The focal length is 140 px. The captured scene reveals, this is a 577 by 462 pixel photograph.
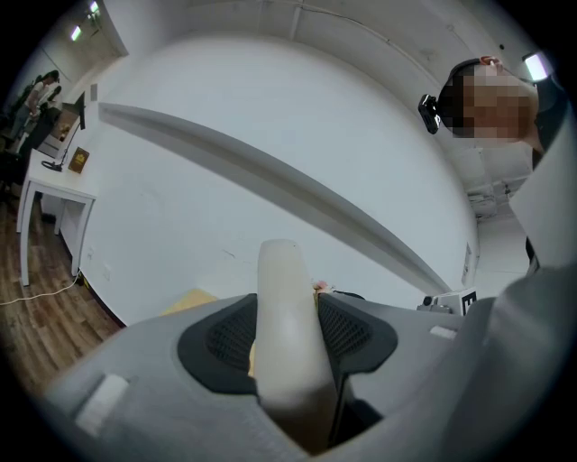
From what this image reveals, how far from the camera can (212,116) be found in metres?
0.550

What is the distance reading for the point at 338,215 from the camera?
81.0cm

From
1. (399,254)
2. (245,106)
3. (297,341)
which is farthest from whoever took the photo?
(399,254)

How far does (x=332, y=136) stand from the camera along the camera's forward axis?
2.179ft

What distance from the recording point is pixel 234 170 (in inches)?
28.01

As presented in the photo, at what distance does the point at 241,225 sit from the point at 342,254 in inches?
24.29

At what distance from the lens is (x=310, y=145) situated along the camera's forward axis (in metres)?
0.632

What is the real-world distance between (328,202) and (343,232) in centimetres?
21.1

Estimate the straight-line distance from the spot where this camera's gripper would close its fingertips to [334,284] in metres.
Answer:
0.777

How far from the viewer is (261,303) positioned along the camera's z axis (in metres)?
0.098

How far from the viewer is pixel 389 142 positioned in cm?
76.3

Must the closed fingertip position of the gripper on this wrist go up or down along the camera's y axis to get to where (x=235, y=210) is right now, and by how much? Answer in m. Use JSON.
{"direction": "up", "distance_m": 0.154}

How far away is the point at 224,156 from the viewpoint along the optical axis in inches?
27.70

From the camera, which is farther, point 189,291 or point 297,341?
point 189,291

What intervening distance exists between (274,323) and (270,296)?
21 millimetres

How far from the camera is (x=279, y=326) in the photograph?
8.5 centimetres

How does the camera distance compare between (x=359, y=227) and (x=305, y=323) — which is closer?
(x=305, y=323)

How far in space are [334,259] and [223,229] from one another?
2.174 ft

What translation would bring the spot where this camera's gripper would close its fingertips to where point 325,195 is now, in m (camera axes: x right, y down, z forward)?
(0.191, -0.237, 0.598)

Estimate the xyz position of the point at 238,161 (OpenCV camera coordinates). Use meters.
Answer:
(-0.288, -0.398, 0.717)

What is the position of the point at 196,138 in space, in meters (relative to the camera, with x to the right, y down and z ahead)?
(-0.579, -0.579, 0.675)

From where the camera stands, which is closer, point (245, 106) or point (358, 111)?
point (245, 106)

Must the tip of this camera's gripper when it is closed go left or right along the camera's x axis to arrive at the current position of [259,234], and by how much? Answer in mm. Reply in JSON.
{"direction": "left", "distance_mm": 162}

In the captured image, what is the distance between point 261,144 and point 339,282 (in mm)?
887

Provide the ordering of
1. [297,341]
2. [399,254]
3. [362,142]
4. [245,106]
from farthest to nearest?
[399,254] > [362,142] > [245,106] > [297,341]

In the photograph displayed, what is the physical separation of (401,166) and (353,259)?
0.764 metres

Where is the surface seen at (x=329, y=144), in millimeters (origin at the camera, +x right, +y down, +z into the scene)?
(225, -460, 654)
